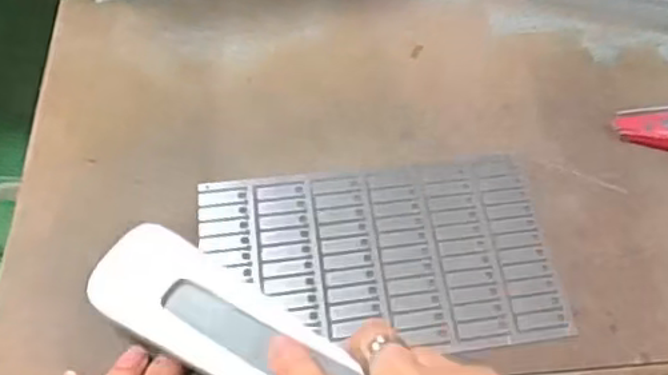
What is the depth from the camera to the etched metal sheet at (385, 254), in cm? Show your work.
Edge pixels: (197, 246), (536, 216)
Physical size across the view: about 18.8 cm
Size in the image = sqrt((536 - 197)^2 + (246 - 216)^2) = 340 px
Focal length: about 760 px
Depth = focal length * physical size / size in the image = 760 * 18.8 / 340 = 42.0 cm
